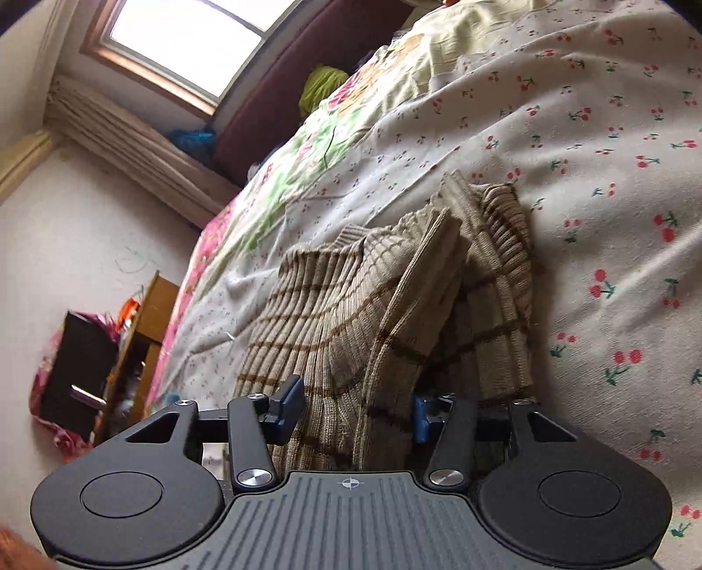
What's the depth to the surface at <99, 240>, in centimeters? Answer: approximately 174 centimeters
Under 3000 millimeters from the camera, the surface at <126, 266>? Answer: yes
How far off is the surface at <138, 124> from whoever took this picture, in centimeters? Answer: approximately 176 centimeters
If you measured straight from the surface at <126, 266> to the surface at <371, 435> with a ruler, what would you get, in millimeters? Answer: approximately 2363 millimeters
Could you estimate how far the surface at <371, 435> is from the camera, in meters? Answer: approximately 0.11 meters
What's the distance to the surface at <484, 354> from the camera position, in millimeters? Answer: approximately 136 millimeters
